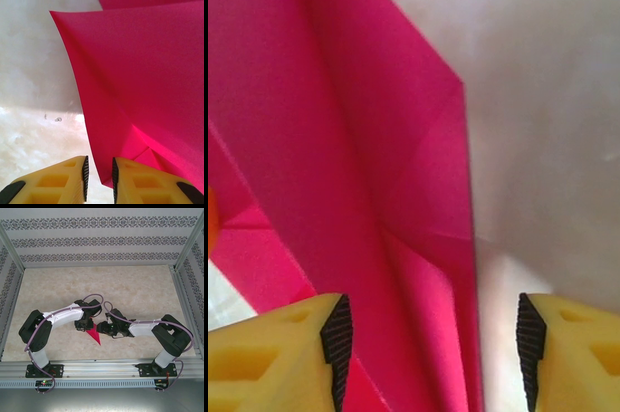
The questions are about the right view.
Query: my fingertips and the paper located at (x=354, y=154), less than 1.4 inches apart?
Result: no
